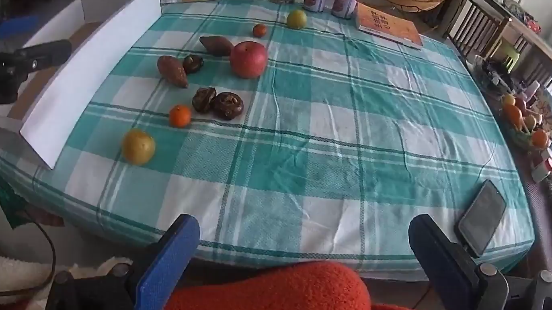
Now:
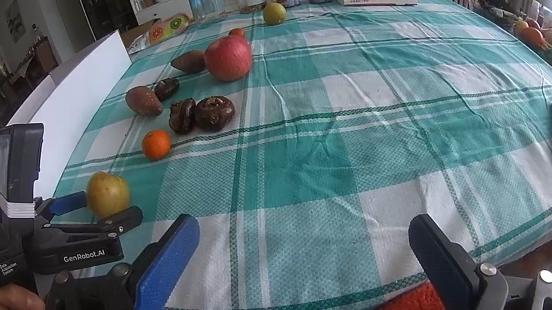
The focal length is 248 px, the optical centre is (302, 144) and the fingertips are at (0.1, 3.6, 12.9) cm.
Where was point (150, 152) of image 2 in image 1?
[175, 121]
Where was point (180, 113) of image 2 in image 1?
[204, 99]
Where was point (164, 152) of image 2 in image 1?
[185, 124]
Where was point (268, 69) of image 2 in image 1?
[275, 78]
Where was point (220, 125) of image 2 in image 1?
[230, 117]
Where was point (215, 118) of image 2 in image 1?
[228, 113]
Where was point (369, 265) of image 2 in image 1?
[296, 239]
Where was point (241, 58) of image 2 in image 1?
[258, 66]
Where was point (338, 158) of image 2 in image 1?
[300, 169]
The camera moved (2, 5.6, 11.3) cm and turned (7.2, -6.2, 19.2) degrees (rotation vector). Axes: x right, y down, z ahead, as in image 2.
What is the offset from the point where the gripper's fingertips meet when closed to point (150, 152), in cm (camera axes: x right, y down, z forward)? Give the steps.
Match in image 1: (175, 121)
Lens distortion: too large to triangulate
Estimated depth ≈ 22.7 cm
Right of the camera ≈ -16.2 cm
Down from the camera ≈ 0.8 cm
From the fingertips = (right, down, depth) − fingertips = (-16.2, 0.8, 22.7) − (0.1, 3.6, 12.9) = (-16.3, -2.8, 9.8) cm
Between the fingers? no
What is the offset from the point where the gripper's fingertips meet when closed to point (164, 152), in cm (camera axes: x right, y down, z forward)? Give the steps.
Match in image 1: (185, 124)
Lens distortion: too large to triangulate
Estimated depth ≈ 23.5 cm
Right of the camera ≈ -14.7 cm
Down from the camera ≈ 0.9 cm
From the fingertips = (right, down, depth) − fingertips = (-14.7, 0.9, 23.5) − (0.1, 3.6, 12.9) = (-14.8, -2.7, 10.6) cm
Between the fingers? no
